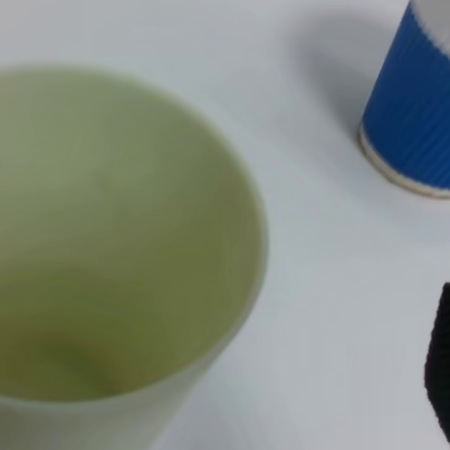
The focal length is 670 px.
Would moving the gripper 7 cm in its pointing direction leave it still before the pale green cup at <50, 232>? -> Nope
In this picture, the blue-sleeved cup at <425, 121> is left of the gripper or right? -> Looks like right.
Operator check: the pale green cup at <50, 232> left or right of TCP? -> My answer: left.
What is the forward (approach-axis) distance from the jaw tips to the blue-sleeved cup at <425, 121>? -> 14.3 cm in the pointing direction.
